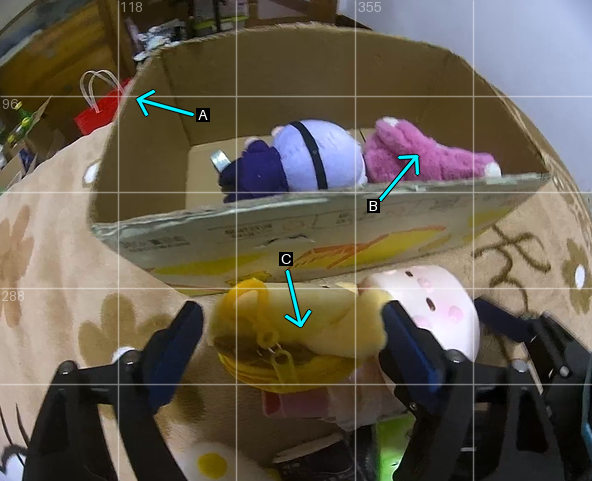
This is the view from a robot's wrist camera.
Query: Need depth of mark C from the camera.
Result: 10.7 centimetres
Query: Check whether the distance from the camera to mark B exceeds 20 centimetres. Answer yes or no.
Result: No
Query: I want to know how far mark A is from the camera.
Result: 10.4 centimetres
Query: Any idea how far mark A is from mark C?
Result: 14.4 centimetres
